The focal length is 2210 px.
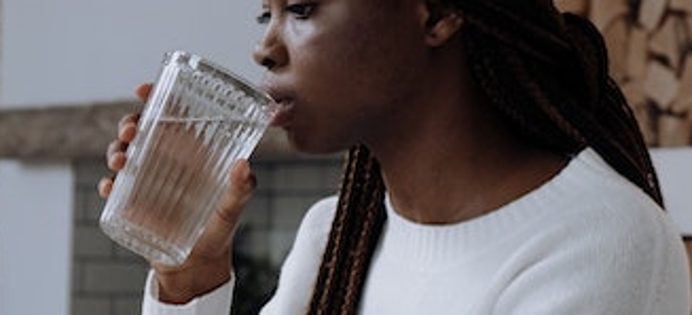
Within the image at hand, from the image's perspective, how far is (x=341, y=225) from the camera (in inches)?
72.3

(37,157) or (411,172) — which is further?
(37,157)

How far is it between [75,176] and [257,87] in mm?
3579

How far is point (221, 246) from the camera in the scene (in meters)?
1.80

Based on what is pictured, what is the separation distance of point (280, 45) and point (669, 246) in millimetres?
316

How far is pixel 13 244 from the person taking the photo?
17.5ft

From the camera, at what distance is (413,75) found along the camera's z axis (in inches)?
64.7

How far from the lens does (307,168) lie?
15.6 ft

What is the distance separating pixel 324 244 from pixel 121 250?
3398 mm

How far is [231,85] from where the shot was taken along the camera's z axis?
62.4 inches

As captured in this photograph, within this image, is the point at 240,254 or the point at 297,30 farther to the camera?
the point at 240,254

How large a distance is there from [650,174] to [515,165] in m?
0.11

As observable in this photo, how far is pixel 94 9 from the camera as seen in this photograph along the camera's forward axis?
5052 mm

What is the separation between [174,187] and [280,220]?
10.4 ft

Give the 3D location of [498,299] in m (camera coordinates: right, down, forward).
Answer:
(0.11, 0.10, 1.59)

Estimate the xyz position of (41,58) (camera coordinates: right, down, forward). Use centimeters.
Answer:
(-72, -24, 524)

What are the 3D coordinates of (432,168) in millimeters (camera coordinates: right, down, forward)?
(66, 8, 1700)

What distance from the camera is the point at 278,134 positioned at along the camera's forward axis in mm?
4375

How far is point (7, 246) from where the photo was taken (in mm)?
5362

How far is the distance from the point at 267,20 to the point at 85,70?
11.3 ft
